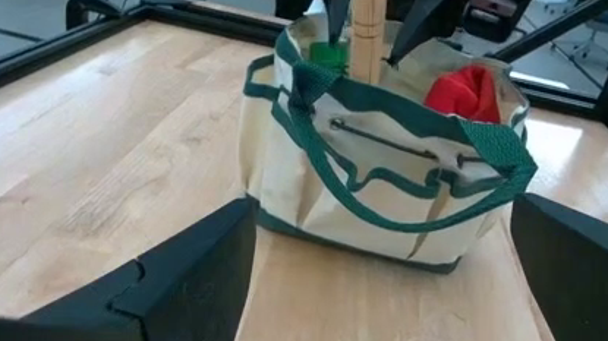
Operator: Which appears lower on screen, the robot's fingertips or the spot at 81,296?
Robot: The spot at 81,296.
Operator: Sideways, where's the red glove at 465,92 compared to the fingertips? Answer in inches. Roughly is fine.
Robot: 3 inches to the right.
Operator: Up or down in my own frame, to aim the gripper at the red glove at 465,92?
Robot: Down.
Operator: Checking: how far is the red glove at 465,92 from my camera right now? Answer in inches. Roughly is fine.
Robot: Roughly 12 inches.
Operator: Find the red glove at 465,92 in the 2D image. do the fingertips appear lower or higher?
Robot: Lower.
